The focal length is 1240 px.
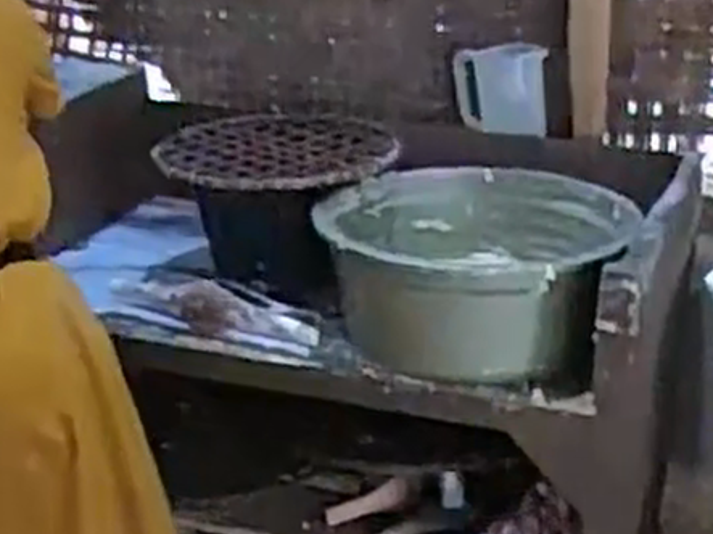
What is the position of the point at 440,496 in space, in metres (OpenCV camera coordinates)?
(0.120, 0.331, 1.798)

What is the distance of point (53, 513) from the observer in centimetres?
151.5

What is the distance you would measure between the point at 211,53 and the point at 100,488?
3.710 ft

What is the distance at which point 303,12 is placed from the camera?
2.285 metres

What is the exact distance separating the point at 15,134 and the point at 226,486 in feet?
2.258

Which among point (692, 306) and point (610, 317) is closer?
point (610, 317)

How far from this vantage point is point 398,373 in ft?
5.310

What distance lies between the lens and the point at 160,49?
2.484 m

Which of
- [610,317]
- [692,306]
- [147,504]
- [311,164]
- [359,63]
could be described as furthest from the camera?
[359,63]

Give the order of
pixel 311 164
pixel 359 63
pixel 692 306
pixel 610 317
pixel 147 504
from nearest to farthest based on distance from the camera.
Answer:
1. pixel 610 317
2. pixel 147 504
3. pixel 311 164
4. pixel 692 306
5. pixel 359 63

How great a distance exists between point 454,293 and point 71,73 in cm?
131.6

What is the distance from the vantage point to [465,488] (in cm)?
178.3

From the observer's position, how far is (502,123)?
7.080ft

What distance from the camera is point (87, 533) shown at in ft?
5.016

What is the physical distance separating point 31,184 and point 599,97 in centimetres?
101.9

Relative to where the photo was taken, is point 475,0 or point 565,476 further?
point 475,0

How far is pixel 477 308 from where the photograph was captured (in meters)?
1.550

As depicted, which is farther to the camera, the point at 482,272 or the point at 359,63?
the point at 359,63

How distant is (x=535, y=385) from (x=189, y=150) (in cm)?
63.9

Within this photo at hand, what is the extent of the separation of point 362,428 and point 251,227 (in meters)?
0.346

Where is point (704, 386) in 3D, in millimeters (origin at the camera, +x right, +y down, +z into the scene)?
(576, 199, 2080)

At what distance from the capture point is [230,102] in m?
2.416

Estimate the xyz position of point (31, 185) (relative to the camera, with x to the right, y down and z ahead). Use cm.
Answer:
(-40.7, -10.2, 154.6)
